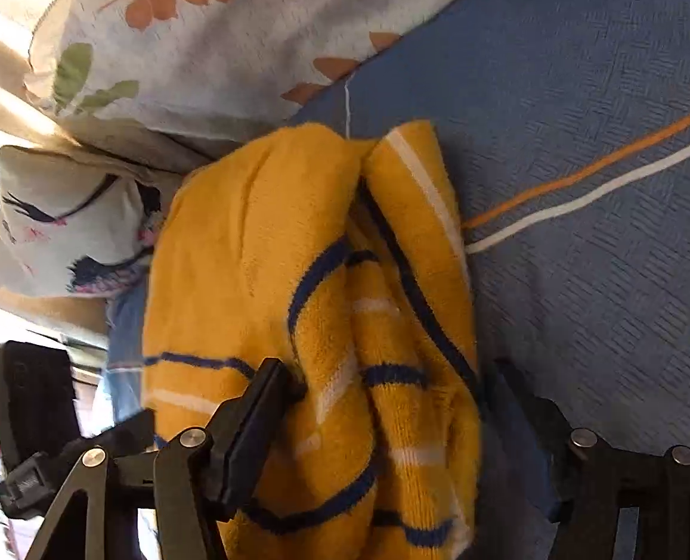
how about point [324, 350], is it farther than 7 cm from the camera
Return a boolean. true
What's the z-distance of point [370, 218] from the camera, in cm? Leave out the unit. 13.8
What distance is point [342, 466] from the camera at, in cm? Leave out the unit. 9.3
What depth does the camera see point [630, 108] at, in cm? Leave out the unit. 8.6
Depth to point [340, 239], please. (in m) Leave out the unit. 0.121
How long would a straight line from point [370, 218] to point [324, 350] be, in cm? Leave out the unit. 5.7
